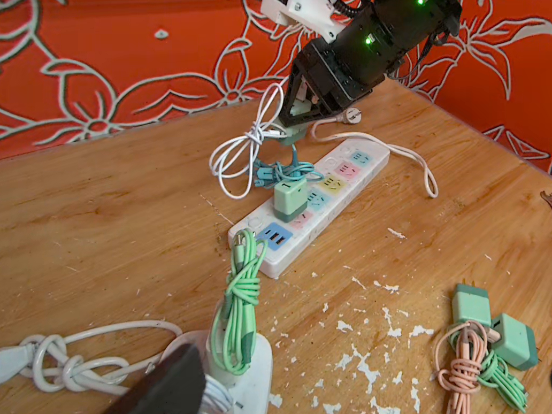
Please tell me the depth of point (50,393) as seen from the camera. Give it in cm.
40.4 cm
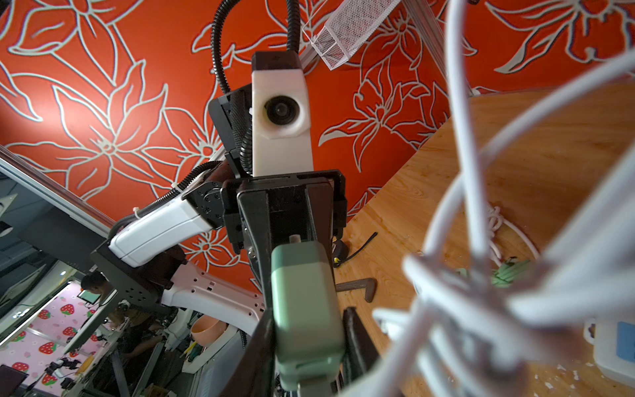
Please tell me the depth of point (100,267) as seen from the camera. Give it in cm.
33.2 cm
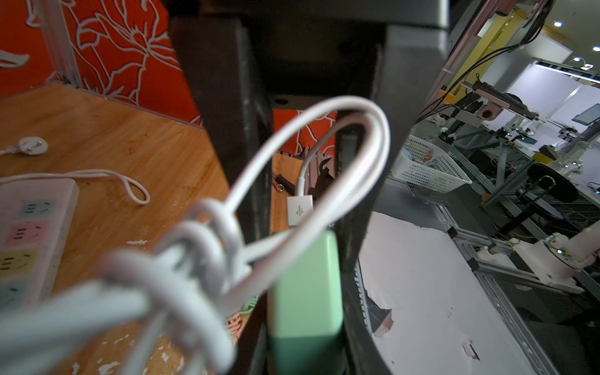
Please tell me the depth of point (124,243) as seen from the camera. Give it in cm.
34.3 cm
